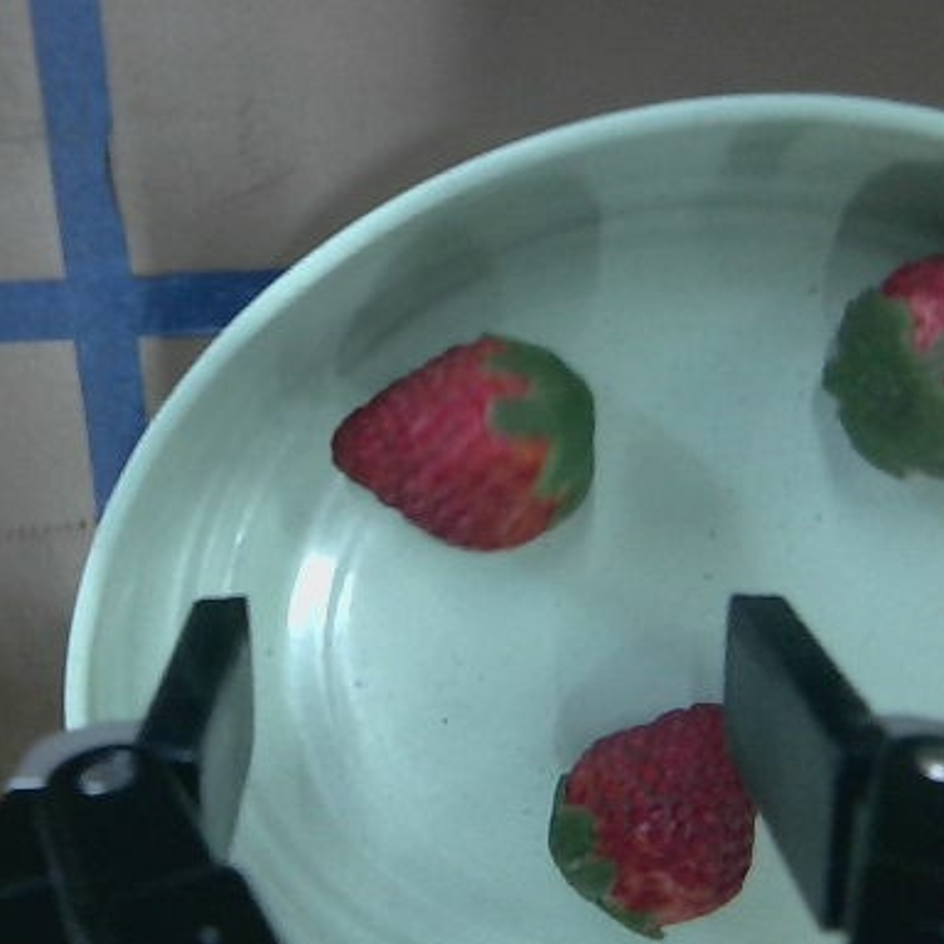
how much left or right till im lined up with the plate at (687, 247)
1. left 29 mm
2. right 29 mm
2
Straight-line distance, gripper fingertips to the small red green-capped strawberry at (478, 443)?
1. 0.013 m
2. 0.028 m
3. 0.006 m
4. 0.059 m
2
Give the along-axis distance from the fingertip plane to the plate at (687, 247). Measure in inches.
0.8 in
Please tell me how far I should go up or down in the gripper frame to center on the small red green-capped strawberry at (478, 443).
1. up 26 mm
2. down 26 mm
1
